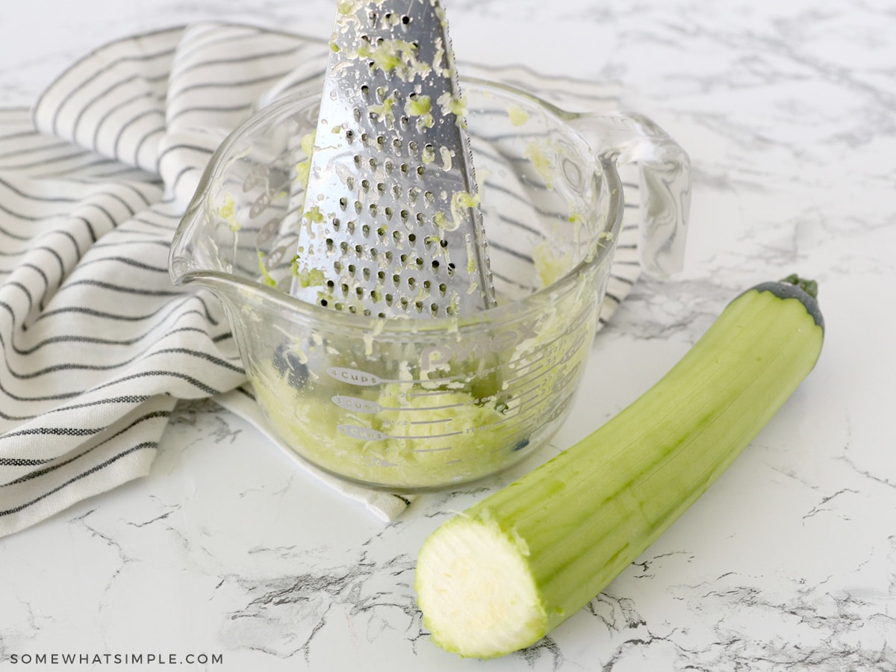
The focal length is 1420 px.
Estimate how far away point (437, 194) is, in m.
0.57
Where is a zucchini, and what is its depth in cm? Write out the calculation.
Position in the image: (615, 480)
Opposite edges: (433, 638), (816, 308)
Size in the image = sqrt((816 - 433)^2 + (638 - 308)^2) = 506 px
True size: about 18.6 cm
Depth = focal length * true size / size in the image = 1420 * 18.6 / 506 = 52.2 cm
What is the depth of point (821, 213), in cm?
75.0
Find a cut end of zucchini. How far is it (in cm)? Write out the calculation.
Position in the image: (478, 590)
Opposite edges: (443, 525), (511, 650)
Size in the image = sqrt((511 - 443)^2 + (650 - 525)^2) = 142 px
True size: about 5.0 cm
Depth = focal length * true size / size in the image = 1420 * 5.0 / 142 = 50.0 cm
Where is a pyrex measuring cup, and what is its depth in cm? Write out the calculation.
Position in the image: (431, 362)
Opposite edges: (242, 351), (686, 207)
Size in the image = sqrt((686 - 242)^2 + (351 - 207)^2) = 467 px
True size: about 18.6 cm
Depth = focal length * true size / size in the image = 1420 * 18.6 / 467 = 56.6 cm
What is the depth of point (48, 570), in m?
0.55
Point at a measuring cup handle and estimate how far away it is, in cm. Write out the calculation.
Position in the image: (652, 180)
Opposite edges: (618, 112), (681, 268)
Size in the image = sqrt((681 - 618)^2 + (268 - 112)^2) = 168 px
True size: about 6.9 cm
Depth = focal length * true size / size in the image = 1420 * 6.9 / 168 = 58.3 cm
